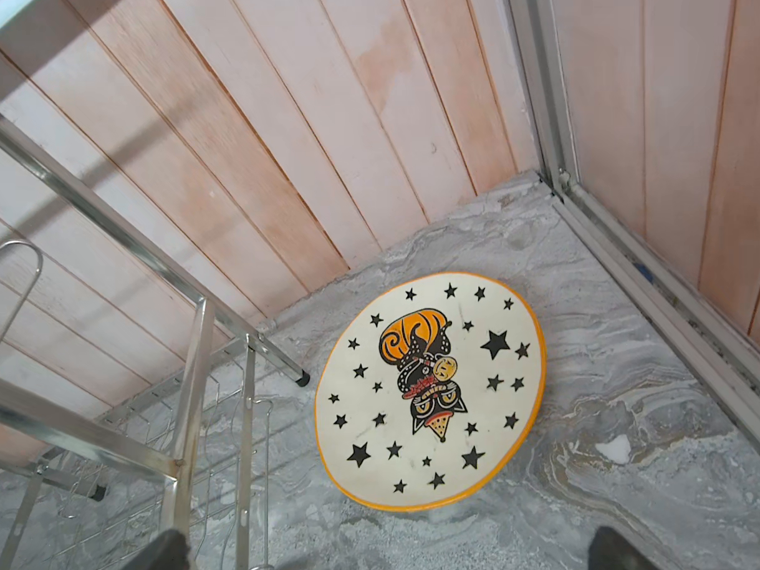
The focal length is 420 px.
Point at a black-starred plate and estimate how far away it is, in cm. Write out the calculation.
Position in the image: (429, 394)
Endpoints: (430, 275), (430, 507)
Size in the image = 507 - 275 = 232 px
True size ~ 21.6 cm
Depth = focal length * true size / size in the image = 420 * 21.6 / 232 = 39.1 cm
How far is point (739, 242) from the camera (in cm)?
27.4
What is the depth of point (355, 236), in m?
0.537
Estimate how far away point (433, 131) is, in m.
0.476
